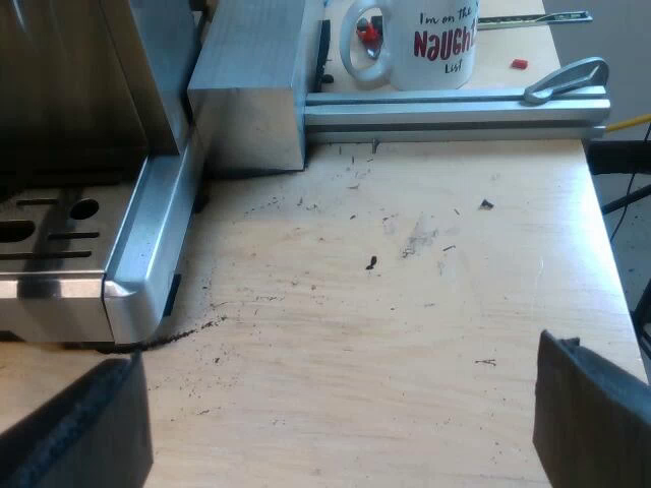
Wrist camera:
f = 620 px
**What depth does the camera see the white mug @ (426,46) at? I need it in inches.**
Approx. 20.2 in

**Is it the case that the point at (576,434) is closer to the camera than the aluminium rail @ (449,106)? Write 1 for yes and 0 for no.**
1

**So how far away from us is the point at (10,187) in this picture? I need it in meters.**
Approx. 0.427 m

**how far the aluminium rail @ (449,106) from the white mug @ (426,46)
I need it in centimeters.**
Approx. 6.0 cm

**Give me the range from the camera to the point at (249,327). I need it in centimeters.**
Approx. 40.3 cm

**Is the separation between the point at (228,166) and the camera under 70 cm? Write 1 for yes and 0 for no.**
1

